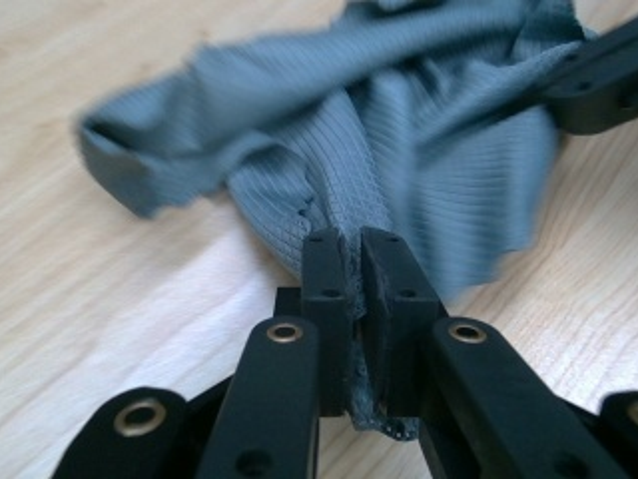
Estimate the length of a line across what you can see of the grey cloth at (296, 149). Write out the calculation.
Real span ≈ 14.4 cm
Edge pixels: (82, 149), (555, 149)
Span in the image = 555 − 82 = 473 px
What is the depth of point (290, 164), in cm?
15.0
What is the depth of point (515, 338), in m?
0.13
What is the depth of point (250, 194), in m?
0.14
